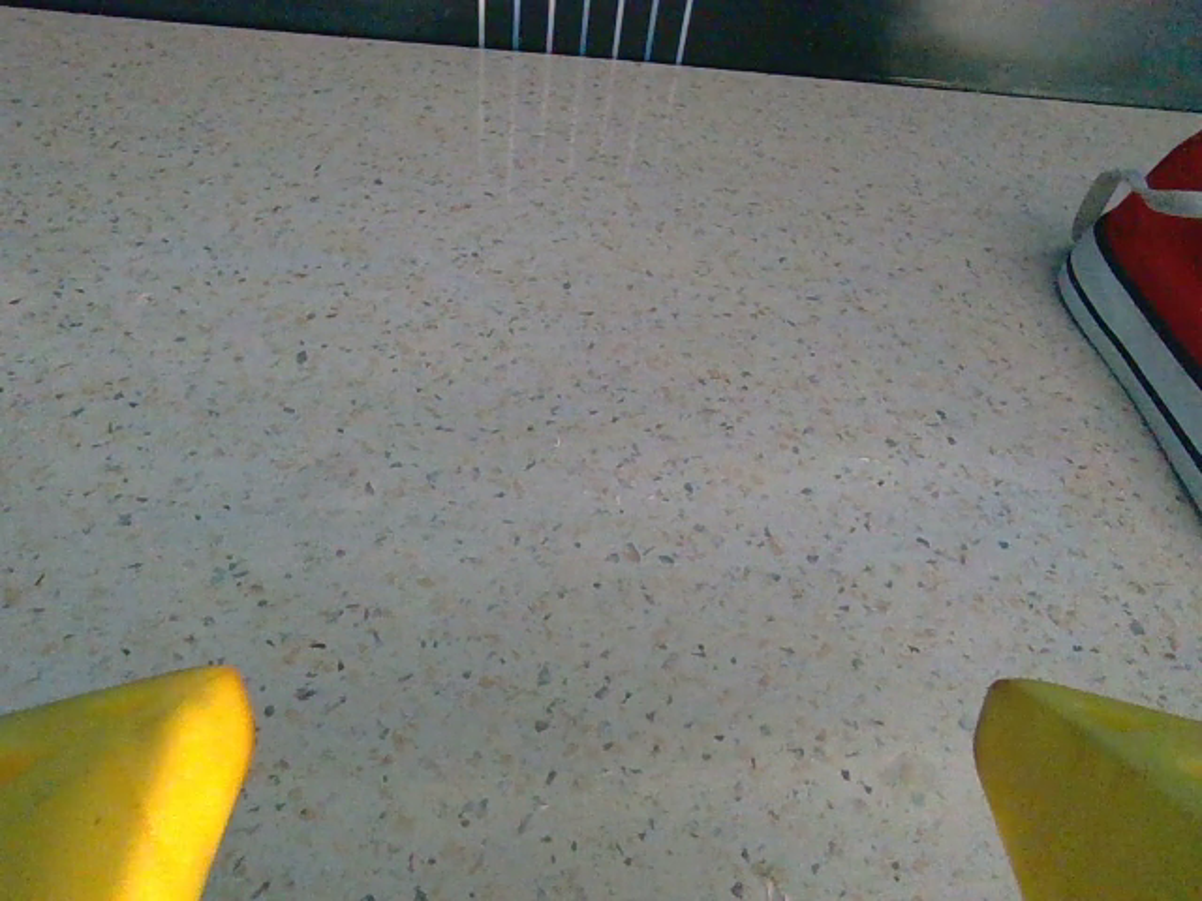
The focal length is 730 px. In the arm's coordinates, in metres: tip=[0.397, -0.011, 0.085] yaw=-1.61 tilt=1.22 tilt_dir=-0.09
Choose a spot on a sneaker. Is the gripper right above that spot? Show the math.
Sneaker: pixel (1148, 282)
Spot straight below the gripper: (560, 861)
Gap right in the picture ~ 0.200 m
Gap up in the picture ~ 0.188 m
Picture right, in the arm's axes = (cos(yaw), sin(yaw)) = (cos(-1.61), sin(-1.61)) = (-0.039, -0.999)
Picture up, in the arm's axes = (-sin(yaw), cos(yaw)) = (0.999, -0.039)
Move = gap right * picture right + gap up * picture up = 0.200 * (-0.039, -0.999) + 0.188 * (0.999, -0.039) = (0.180, -0.207) m
Goal = tip + move = (0.397, -0.011) + (0.180, -0.207) = (0.577, -0.218) m
Distance to move = sqrt(0.180**2 + (-0.207)**2) = 0.274 m
Lined up (within 0.02 m)? 0.274 >= 0.02, so no
